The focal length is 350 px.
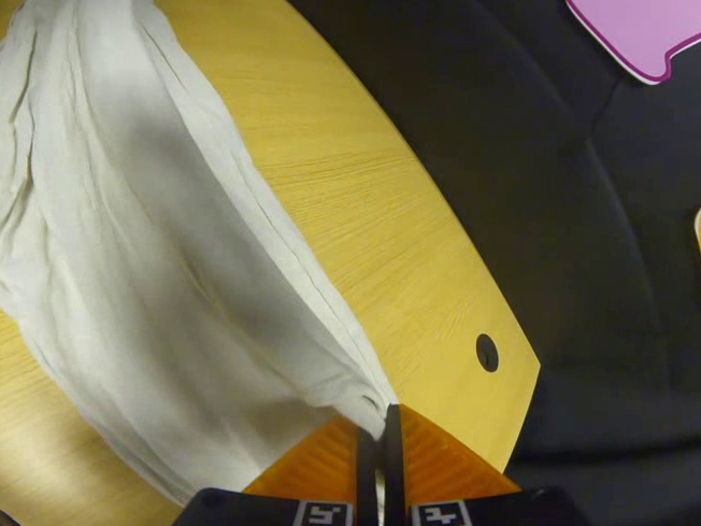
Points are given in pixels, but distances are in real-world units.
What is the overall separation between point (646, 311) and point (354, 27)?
612mm

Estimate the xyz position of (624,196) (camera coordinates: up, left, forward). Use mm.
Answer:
(84, -303, 289)

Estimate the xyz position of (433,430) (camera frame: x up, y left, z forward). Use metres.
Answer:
(-0.068, -0.029, 0.108)

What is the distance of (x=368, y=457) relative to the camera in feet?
0.304

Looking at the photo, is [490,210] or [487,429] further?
[490,210]

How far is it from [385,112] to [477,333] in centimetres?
36.9

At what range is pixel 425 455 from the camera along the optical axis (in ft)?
0.299

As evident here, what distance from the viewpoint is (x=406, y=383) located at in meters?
0.267

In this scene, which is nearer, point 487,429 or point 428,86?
point 487,429

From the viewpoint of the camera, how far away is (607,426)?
384 mm

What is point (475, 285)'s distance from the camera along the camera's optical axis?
0.424 metres

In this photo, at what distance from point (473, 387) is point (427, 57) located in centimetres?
45.5

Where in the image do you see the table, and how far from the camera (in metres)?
[347,175], 0.350 metres

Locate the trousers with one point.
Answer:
(110, 219)

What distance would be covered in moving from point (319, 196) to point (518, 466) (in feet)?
1.968

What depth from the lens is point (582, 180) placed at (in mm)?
318

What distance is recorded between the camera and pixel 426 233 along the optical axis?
39.5 cm

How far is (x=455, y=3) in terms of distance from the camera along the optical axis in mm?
294
